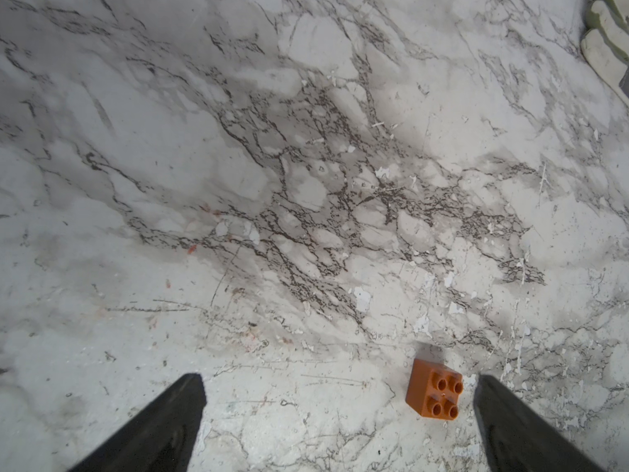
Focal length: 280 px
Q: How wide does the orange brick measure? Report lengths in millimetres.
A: 36 mm
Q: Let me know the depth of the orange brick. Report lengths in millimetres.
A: 196 mm
